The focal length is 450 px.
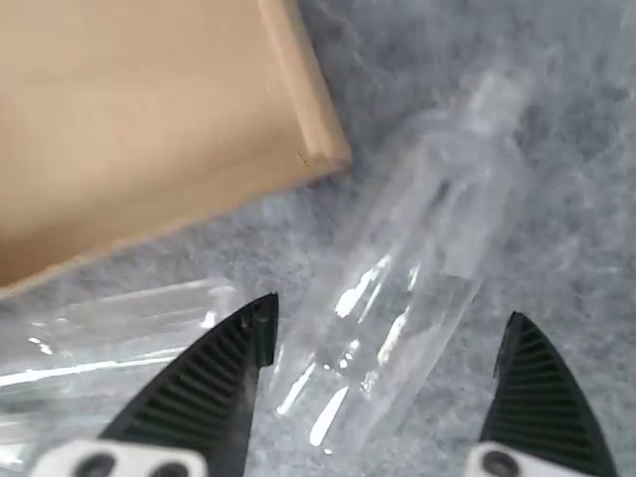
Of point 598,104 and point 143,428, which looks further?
point 598,104

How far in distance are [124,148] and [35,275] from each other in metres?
0.062

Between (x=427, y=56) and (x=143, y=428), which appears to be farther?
(x=427, y=56)

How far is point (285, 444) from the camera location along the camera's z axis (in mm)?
166

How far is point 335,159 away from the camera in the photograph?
14.6cm

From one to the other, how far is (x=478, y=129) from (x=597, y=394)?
0.308 feet

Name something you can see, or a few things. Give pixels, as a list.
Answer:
- clear bottle (417,249)

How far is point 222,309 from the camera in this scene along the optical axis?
0.529ft

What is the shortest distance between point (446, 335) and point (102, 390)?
132 millimetres

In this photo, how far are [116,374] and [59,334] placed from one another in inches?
1.08

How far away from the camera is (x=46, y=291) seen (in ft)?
0.562

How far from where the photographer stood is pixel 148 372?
17.0cm

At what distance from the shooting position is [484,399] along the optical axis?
152 millimetres

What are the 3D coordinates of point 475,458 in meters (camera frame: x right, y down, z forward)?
(0.025, 0.037, 0.075)

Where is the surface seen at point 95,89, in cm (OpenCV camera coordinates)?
(-8.2, -5.3, 16.0)

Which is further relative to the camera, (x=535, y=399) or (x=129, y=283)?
(x=129, y=283)

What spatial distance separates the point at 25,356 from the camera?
177mm

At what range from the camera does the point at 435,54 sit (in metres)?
0.138
